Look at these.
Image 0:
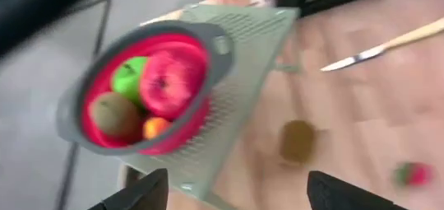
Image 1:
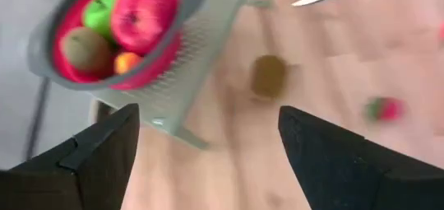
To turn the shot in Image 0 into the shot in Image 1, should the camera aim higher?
no
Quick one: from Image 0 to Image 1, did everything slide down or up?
up
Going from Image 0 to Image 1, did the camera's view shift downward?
yes
